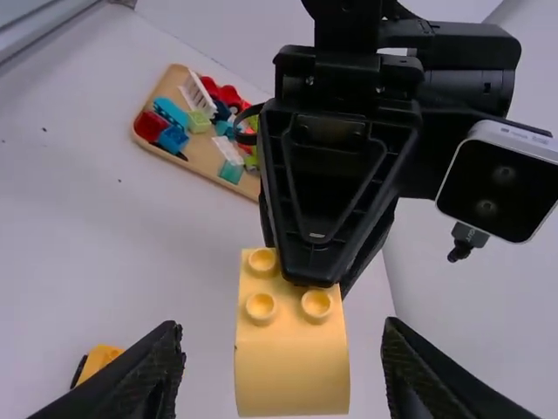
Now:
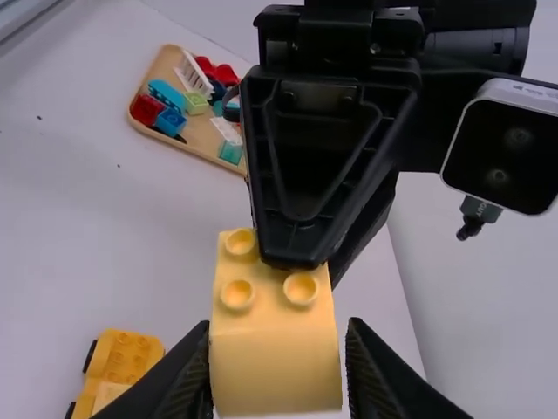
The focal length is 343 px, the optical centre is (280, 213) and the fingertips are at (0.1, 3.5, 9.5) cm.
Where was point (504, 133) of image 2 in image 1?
[492, 170]
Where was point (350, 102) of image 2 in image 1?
[358, 137]
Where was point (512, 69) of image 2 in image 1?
[499, 108]
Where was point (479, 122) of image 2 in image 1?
[471, 159]
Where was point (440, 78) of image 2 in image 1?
[437, 115]
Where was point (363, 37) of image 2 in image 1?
[369, 79]
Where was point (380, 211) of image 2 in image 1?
[381, 234]
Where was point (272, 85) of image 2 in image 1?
[289, 118]
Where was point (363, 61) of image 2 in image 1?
[370, 101]
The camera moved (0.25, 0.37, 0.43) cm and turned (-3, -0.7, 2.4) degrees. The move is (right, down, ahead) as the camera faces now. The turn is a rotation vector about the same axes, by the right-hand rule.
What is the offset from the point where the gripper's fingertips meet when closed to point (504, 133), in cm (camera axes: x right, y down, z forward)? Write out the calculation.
Match in image 1: (492, 170)
Lens distortion: small
With the camera's turn undone = (492, 170) rotated by (3, 0.7, -2.4) degrees = (497, 142)
Disparity in y = 142 − 133 = 9 px, too small to triangulate
Depth ≈ 12.9 cm
Right of the camera = (x − centre x) × depth ÷ focal length = (504 − 280) × 12.9 ÷ 343 = 8.4 cm
Down from the camera = (y − centre y) × depth ÷ focal length = (133 − 213) × 12.9 ÷ 343 = -3.0 cm
From the fingertips = (right, down, depth) − fingertips = (8.4, -3.0, 12.9) − (0.1, 3.5, 9.5) = (8.3, -6.5, 3.4) cm
Between the fingers? no
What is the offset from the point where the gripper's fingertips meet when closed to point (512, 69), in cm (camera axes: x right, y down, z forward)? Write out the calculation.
Match in image 1: (499, 108)
Lens distortion: small
With the camera's turn undone = (499, 108) rotated by (3, 0.7, -2.4) degrees = (504, 78)
Disparity in y = 78 − 69 = 9 px, too small to triangulate
Depth ≈ 17.7 cm
Right of the camera = (x − centre x) × depth ÷ focal length = (512 − 280) × 17.7 ÷ 343 = 12.0 cm
Down from the camera = (y − centre y) × depth ÷ focal length = (69 − 213) × 17.7 ÷ 343 = -7.4 cm
From the fingertips = (right, down, depth) − fingertips = (12.0, -7.4, 17.7) − (0.1, 3.5, 9.5) = (11.9, -10.9, 8.2) cm
Between the fingers? no
